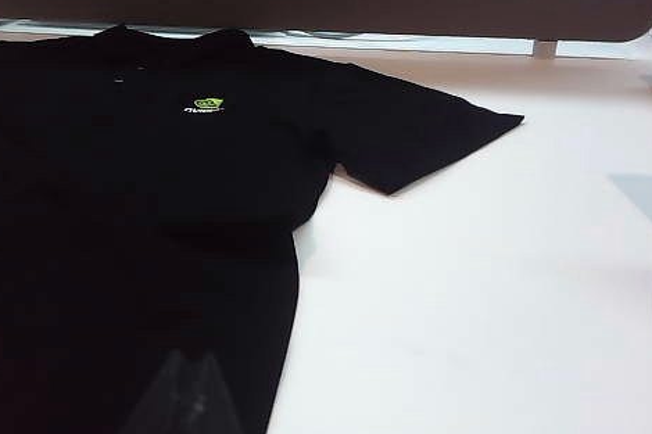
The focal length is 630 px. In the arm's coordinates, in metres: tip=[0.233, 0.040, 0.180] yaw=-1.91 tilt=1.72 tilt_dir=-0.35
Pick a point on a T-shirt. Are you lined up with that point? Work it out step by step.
T-shirt: pixel (53, 222)
Where the gripper would land if it went straight down: below the image
Offset right in the image ≈ -0.133 m
Offset up in the image ≈ 0.288 m
Image right, in the arm's axes = (cos(yaw), sin(yaw)) = (cos(-1.91), sin(-1.91)) = (-0.333, -0.943)
Image up, in the arm's axes = (-sin(yaw), cos(yaw)) = (0.943, -0.333)
Move = offset right × image right + offset up × image up = -0.133 × (-0.333, -0.943) + 0.288 × (0.943, -0.333) = (0.316, 0.030) m
New position = tip + move = (0.233, 0.040) + (0.316, 0.030) = (0.549, 0.070) m
Length of the move = √(0.316² + 0.030²) = 0.317 m
Lined up (within 0.02 m)? 0.317 ≥ 0.02, so no
